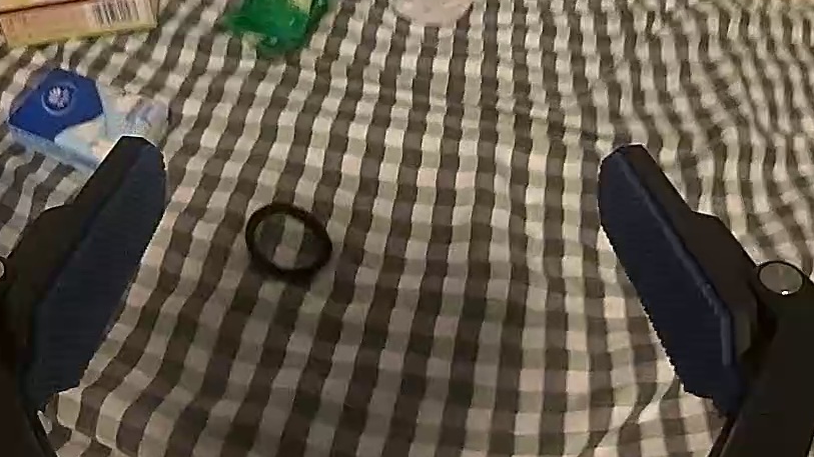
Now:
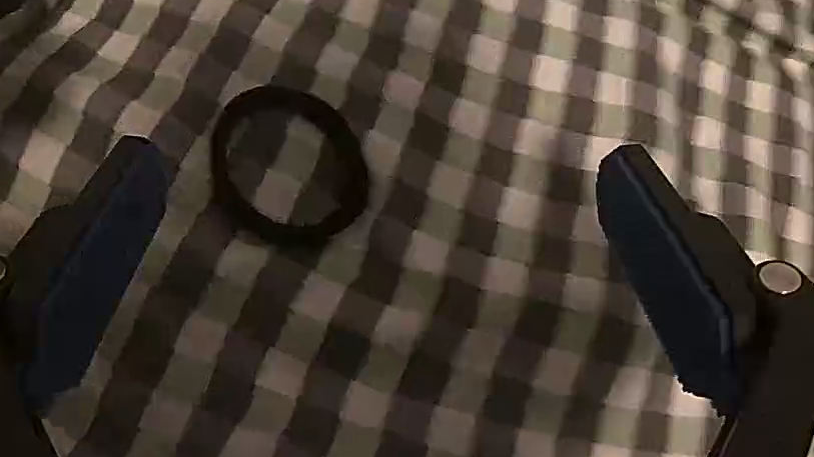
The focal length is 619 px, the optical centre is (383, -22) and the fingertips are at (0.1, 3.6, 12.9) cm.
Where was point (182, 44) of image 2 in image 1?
[219, 189]
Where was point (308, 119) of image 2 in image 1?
[294, 217]
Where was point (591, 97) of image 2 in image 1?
[451, 186]
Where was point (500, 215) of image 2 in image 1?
[404, 254]
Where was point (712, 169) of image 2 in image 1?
[538, 215]
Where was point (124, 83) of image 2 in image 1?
[192, 212]
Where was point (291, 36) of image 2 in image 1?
[279, 178]
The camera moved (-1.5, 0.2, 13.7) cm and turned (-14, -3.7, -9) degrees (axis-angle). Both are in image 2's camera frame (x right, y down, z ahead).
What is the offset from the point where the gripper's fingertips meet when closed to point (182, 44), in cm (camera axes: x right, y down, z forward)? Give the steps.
Same point in image 1: (219, 189)
Lens distortion: too large to triangulate
Depth: about 15.6 cm
Right of the camera: about -5.3 cm
Down from the camera: about 1.7 cm
Offset = (right, down, depth) - fingertips = (-5.3, 1.7, 15.6) - (0.1, 3.6, 12.9) = (-5.4, -1.9, 2.7) cm
Between the fingers? no
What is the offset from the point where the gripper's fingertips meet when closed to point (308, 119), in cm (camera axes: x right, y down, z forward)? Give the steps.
Same point in image 1: (294, 217)
Lens distortion: too large to triangulate
Depth: about 14.8 cm
Right of the camera = (x - centre x) * depth / focal length = (308 - 383) * 14.8 / 619 = -1.8 cm
Down from the camera = (y - centre y) * depth / focal length = (119 - (-22)) * 14.8 / 619 = 3.4 cm
Offset = (right, down, depth) - fingertips = (-1.8, 3.4, 14.8) - (0.1, 3.6, 12.9) = (-1.9, -0.2, 1.9) cm
Between the fingers? no
